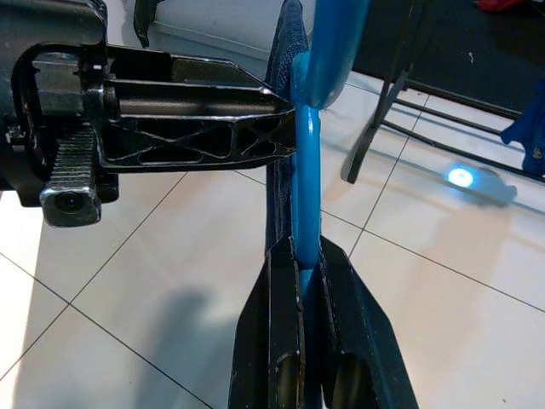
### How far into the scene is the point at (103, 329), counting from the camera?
31.4 inches

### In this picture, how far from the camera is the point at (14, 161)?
3.9 inches

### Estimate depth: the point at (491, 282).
31.2 inches

